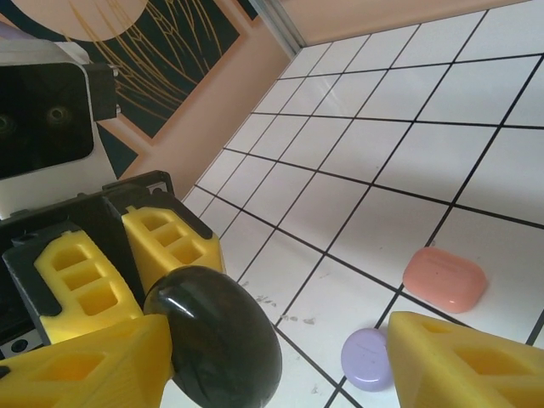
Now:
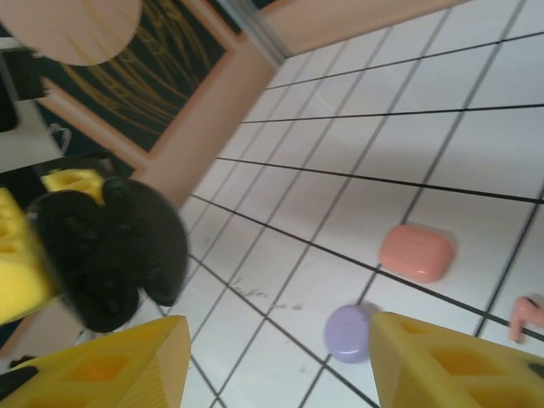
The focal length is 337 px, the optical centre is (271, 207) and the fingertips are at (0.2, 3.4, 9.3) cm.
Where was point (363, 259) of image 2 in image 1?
[384, 278]
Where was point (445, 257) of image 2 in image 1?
[478, 289]
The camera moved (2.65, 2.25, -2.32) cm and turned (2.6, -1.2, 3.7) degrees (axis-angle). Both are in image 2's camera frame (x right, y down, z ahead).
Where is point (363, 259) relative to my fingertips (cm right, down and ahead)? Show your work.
In image 1: (384, 278)
Lens distortion: small
Corrected for the turn = (384, 278) rotated by (-2.6, 1.2, -3.7) degrees = (398, 287)
Parallax in x = 398 - 363 = 35 px
Pixels from centre = 398 - 271 = 127 px
Depth = (focal length * move right - pixels from centre * move ahead) / parallax = (337 * 2.65 - 127 * (-2.32)) / 35 = (893.05 - (-294.64)) / 35 = 1187.69 / 35 = 33.9 cm
Right of the camera = (x - centre x) * depth / focal length = (363 - 271) * 33.9 / 337 = 9.3 cm
Down from the camera = (y - centre y) * depth / focal length = (259 - 207) * 33.9 / 337 = 5.2 cm
Offset = (right, down, depth) - fingertips = (9.3, 5.2, 33.9) - (0.2, 3.4, 9.3) = (9.1, 1.8, 24.6) cm
Would closing now pinch that exact spot? no
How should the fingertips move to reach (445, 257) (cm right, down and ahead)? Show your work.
In image 1: (478, 289)
Lens distortion: small
Corrected for the turn = (478, 289) rotated by (-2.6, 1.2, -3.7) degrees = (496, 292)
Parallax in x = 496 - 445 = 51 px
Pixels from centre = 496 - 271 = 225 px
Depth = (focal length * move right - pixels from centre * move ahead) / parallax = (337 * 2.65 - 225 * (-2.32)) / 51 = (893.05 - (-522)) / 51 = 1415.05 / 51 = 27.7 cm
Right of the camera ≈ 14.4 cm
Down from the camera ≈ 4.2 cm
Offset = (right, down, depth) - fingertips = (14.4, 4.2, 27.7) - (0.2, 3.4, 9.3) = (14.2, 0.8, 18.4) cm
Would closing now pinch that exact spot? no
